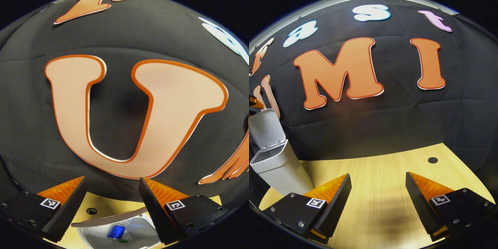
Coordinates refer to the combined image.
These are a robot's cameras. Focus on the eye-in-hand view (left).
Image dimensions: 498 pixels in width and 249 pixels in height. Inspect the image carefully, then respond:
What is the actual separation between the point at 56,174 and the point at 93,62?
1.117 feet

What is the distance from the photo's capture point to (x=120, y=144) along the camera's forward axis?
0.20m

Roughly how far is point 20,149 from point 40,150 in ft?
0.30

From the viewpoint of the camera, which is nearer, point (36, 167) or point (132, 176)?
point (132, 176)

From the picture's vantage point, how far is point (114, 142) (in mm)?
195

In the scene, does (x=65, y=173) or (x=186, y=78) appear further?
(x=65, y=173)

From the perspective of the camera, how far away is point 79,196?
9.7 cm

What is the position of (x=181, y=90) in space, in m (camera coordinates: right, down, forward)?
(0.072, -0.049, 0.120)

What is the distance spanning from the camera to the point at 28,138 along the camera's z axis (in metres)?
0.21

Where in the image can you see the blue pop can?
(116, 231)

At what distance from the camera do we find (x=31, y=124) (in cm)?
20.4

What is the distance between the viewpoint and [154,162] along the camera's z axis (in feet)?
0.61

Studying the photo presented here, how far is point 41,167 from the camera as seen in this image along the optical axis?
251 millimetres

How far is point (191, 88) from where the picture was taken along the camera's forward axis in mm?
116

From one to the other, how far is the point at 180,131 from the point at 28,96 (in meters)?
0.32

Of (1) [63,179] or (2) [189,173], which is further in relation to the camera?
(1) [63,179]

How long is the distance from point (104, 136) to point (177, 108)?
0.422 feet

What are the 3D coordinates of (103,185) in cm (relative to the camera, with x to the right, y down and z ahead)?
(-5.0, 17.4, 23.7)
